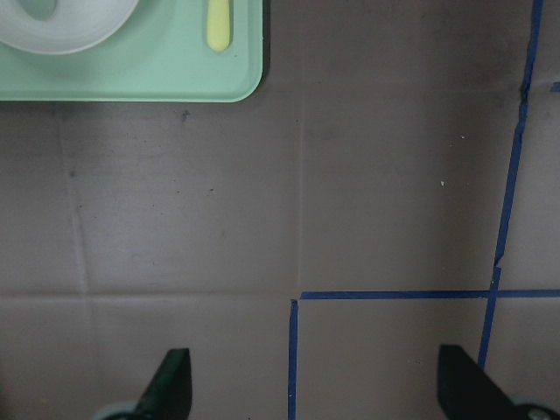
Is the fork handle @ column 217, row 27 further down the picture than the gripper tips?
No.

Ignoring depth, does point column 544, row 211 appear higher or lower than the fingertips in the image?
Point column 544, row 211 is higher in the image.

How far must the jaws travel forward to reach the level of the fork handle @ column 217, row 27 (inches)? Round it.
Close to 10in.

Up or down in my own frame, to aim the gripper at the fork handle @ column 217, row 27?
It's up.

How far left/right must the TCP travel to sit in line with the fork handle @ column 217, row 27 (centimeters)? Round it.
8cm to the left or so.

